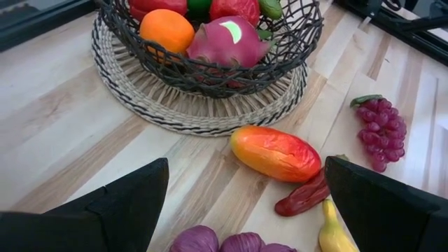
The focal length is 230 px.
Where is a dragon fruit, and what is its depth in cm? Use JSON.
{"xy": [230, 40], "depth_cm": 27.7}
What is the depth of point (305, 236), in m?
0.280
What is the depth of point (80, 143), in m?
0.274
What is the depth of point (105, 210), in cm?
6.1
